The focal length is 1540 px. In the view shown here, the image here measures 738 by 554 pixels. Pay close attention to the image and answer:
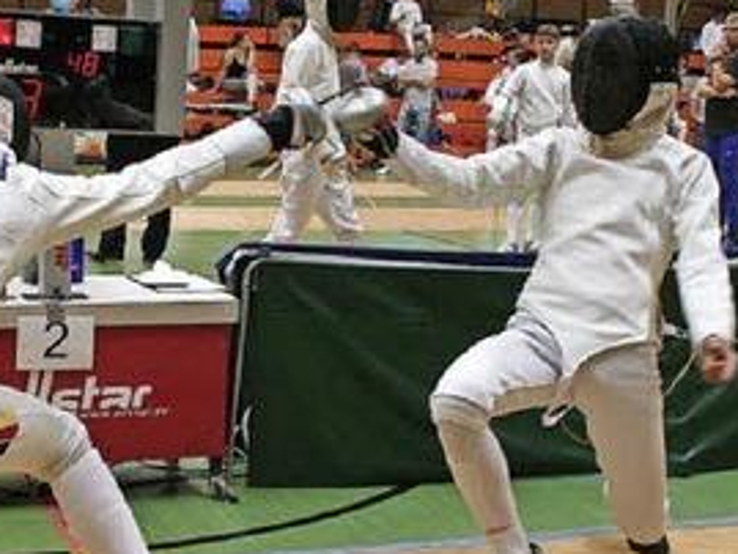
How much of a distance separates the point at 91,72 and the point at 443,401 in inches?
89.1

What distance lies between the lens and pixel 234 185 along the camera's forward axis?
55.7 feet

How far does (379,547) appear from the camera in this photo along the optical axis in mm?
5378

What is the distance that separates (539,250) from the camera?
4818mm

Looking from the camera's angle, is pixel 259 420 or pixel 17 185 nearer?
pixel 17 185

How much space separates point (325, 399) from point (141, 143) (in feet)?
4.67

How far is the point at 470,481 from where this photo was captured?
4486 mm

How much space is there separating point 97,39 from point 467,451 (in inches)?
95.3

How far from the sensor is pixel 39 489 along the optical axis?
18.7 feet

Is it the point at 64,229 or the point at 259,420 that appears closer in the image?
the point at 64,229

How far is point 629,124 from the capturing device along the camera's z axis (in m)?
4.64

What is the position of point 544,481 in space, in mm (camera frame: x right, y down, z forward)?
(712, 836, 6380)

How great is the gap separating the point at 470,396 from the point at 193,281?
1.80 meters

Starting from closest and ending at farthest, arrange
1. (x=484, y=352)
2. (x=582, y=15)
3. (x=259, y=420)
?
(x=484, y=352) → (x=259, y=420) → (x=582, y=15)

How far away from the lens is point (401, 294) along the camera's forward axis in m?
6.05

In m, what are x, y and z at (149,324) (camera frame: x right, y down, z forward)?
(-0.79, 0.17, 5.50)

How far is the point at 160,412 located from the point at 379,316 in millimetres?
970

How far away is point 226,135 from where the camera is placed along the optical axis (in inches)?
147

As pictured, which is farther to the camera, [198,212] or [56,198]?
[198,212]

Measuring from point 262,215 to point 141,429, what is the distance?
27.3 feet

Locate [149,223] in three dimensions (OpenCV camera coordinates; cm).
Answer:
(-140, -34, 982)

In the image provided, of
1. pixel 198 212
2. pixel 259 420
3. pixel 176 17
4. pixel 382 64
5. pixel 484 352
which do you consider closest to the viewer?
pixel 484 352

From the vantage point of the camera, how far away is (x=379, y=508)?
583cm
